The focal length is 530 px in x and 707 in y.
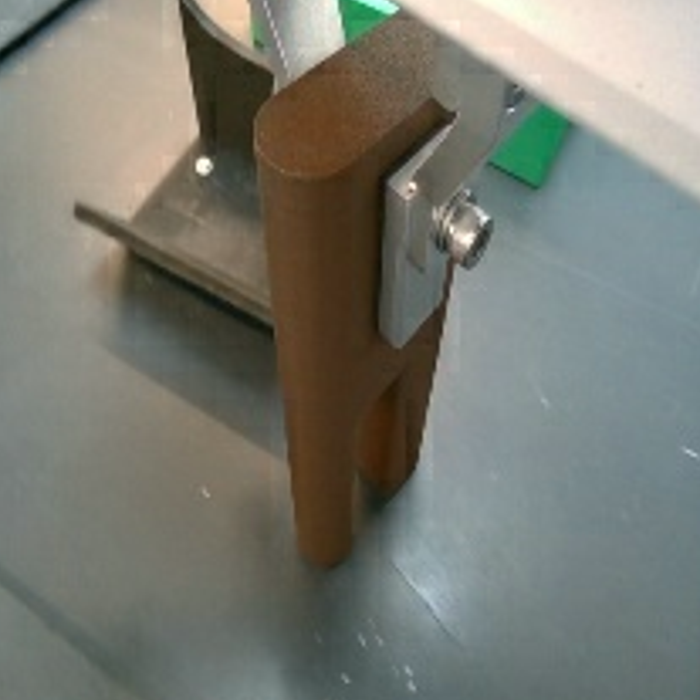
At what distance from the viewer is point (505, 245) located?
31.2cm

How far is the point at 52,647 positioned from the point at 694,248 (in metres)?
0.363

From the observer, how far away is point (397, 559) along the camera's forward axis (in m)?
0.223

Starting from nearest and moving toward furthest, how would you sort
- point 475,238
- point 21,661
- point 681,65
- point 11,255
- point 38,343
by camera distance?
point 681,65
point 475,238
point 21,661
point 38,343
point 11,255

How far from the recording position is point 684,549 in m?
0.230

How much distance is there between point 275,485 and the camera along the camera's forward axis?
0.236 metres

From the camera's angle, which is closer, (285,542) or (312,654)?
(312,654)

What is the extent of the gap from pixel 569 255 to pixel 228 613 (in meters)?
0.238

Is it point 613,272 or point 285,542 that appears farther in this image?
point 613,272

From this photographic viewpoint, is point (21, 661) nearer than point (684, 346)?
Yes

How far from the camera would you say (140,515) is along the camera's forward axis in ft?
0.743

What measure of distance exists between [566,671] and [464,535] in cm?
5.5

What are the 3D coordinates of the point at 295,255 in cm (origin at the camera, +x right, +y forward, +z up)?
(-1.2, 11.8, 1.6)

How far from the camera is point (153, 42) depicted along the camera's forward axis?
15.65 inches

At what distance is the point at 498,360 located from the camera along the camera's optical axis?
27.3 cm

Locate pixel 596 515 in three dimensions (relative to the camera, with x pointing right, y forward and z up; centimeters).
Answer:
(11.1, 23.5, -5.6)

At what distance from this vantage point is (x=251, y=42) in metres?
0.402

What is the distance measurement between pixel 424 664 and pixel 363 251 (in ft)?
0.451

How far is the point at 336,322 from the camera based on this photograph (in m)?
0.132

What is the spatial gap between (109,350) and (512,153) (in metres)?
0.252

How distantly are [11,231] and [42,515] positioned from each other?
14.5cm

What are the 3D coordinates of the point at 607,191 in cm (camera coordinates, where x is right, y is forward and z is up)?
(16.3, 33.8, 7.6)

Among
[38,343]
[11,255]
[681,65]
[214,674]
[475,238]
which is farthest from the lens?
[11,255]
